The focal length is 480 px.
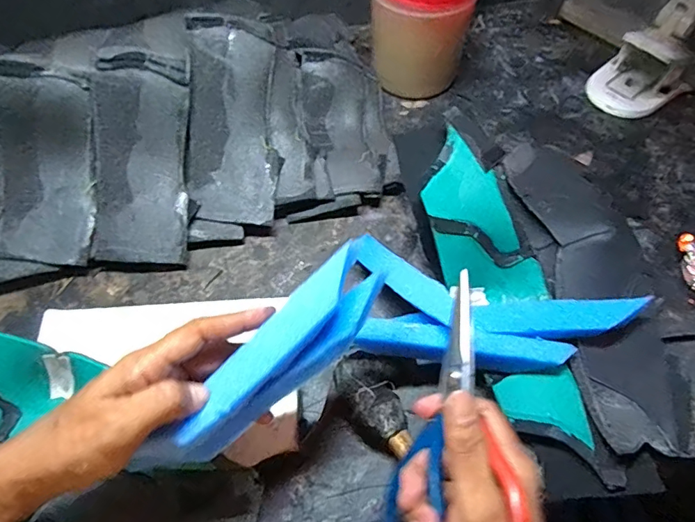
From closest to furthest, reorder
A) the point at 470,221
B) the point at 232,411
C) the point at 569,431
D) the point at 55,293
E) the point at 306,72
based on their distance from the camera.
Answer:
the point at 232,411
the point at 569,431
the point at 470,221
the point at 55,293
the point at 306,72

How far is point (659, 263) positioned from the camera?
1.540 feet

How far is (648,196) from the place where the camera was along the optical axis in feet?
1.693

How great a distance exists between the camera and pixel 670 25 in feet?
1.754

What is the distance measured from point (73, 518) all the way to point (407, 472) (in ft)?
0.744

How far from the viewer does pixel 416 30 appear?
0.529m

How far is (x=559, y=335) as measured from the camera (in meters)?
0.382

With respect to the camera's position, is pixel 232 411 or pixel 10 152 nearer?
pixel 232 411

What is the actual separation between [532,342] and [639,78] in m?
0.411

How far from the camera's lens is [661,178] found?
0.529 meters

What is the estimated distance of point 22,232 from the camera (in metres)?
0.452

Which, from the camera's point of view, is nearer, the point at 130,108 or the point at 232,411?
the point at 232,411

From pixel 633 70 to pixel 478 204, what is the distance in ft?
1.164

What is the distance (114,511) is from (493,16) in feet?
2.426

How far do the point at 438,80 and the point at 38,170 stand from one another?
1.449ft

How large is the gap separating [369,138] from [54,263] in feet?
1.138

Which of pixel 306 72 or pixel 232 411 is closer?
pixel 232 411

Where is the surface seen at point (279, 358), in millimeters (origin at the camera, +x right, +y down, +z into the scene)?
(-40, 57, 274)

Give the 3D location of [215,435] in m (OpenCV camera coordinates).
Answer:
(-0.079, 0.104, 0.279)

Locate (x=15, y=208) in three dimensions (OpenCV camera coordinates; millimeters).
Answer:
(-318, -50, 456)

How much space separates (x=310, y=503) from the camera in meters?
0.355

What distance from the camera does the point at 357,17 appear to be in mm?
712

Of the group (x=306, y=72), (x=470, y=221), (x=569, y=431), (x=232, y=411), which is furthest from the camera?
(x=306, y=72)
